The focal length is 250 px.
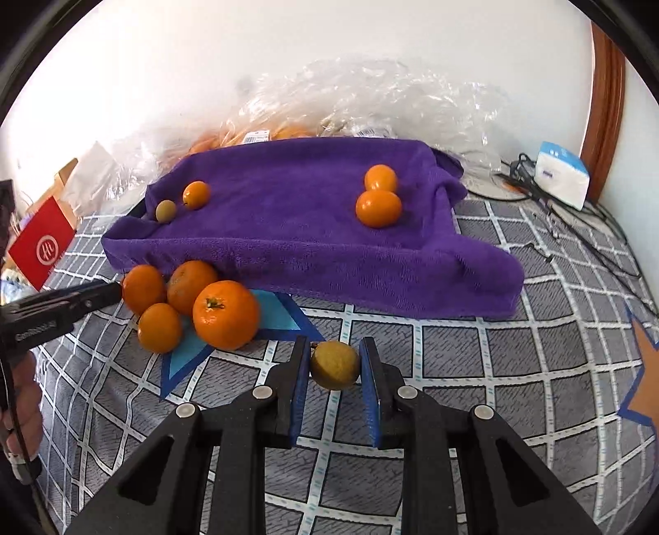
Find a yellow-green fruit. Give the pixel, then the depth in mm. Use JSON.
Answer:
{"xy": [335, 365], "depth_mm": 101}

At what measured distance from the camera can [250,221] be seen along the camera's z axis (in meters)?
0.221

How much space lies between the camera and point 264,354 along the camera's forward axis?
0.140m

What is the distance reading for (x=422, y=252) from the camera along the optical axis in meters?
0.132

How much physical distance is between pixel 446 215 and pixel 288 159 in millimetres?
217

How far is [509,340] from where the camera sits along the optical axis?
4.99 inches

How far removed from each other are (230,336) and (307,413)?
5.7 cm

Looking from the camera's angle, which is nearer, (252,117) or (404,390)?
(404,390)

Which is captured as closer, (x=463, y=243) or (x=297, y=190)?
(x=463, y=243)

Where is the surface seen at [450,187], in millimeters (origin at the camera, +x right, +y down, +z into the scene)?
(96, -77, 184)

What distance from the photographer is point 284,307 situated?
16.1 cm

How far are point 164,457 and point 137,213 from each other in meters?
0.290

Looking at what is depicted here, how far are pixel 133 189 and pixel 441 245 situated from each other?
44.3 cm

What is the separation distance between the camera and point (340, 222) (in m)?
0.205

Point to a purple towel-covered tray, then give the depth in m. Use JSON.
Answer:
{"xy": [288, 251], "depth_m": 0.146}

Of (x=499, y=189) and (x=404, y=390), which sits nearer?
(x=404, y=390)

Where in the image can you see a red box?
(39, 243)

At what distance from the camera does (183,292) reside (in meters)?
0.143

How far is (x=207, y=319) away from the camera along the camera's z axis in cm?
12.4

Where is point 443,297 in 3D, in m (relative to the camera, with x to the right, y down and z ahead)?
(0.064, 0.010, 0.138)
